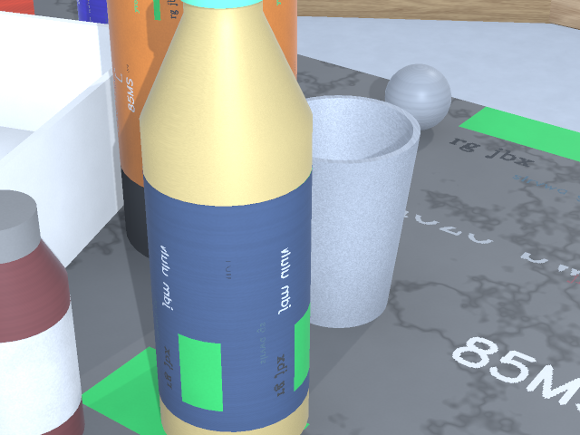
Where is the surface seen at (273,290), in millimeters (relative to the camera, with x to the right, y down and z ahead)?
(-6, 26, 390)

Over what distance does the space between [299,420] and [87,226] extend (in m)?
0.18

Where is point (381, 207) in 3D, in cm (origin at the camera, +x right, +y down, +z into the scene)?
(3.8, -0.4, 46.5)

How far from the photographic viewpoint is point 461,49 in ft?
9.34

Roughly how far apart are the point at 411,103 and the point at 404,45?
2260 millimetres

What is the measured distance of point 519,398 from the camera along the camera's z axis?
0.46m

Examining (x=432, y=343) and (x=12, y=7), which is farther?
(x=12, y=7)

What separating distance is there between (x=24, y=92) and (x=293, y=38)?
0.21m

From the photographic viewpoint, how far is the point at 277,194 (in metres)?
0.37

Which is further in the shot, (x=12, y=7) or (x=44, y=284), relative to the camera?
(x=12, y=7)

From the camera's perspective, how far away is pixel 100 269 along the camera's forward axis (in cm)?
54.0

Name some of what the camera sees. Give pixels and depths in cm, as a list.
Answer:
- ball [420, 93]: 64.9 cm

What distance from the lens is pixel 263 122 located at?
0.36 m

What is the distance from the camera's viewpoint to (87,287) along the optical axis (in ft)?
1.73

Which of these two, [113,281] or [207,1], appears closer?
[207,1]

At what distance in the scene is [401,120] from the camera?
48.9 centimetres

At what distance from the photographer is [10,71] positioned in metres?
0.65

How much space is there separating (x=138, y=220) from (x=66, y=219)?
1.35 inches
